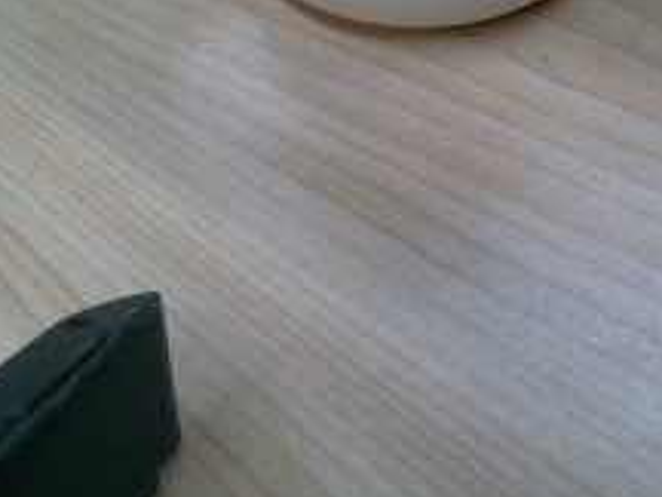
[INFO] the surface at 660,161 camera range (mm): 109
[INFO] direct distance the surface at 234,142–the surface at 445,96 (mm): 39
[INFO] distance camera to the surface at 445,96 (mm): 122
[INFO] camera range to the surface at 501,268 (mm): 104
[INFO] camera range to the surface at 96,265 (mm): 115
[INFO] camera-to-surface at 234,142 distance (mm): 123
